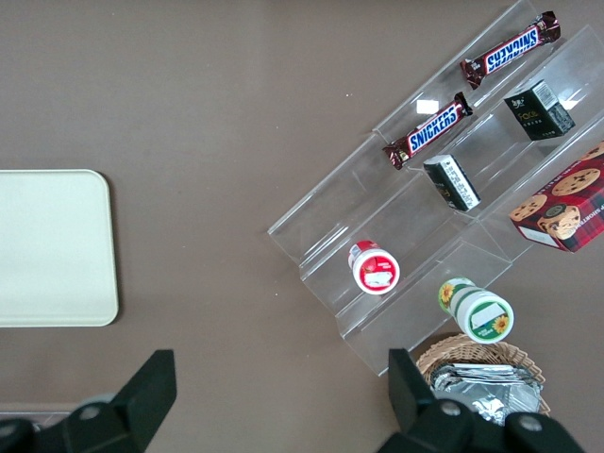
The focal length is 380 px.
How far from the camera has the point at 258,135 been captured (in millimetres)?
592

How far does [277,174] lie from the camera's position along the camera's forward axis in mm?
602

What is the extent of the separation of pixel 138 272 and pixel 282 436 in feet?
1.258

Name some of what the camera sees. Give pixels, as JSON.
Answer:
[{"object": "cream tray", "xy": [52, 245]}]

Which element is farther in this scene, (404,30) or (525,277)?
(525,277)

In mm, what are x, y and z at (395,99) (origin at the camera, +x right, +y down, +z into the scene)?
(137, -193, 582)

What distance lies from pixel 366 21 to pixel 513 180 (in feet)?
1.087

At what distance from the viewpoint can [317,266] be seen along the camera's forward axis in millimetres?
603

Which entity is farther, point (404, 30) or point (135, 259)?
point (135, 259)

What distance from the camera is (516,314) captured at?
62.7cm

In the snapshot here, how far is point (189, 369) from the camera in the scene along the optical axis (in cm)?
65.3

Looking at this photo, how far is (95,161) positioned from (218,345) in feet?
1.192

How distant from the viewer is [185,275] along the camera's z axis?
0.627 metres

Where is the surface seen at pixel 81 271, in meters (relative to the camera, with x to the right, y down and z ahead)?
(-0.376, 0.079, 0.627)

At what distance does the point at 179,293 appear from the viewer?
2.073ft

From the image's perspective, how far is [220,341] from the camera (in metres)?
0.644

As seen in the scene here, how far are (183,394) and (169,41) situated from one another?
1.913ft

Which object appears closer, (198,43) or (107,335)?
(198,43)
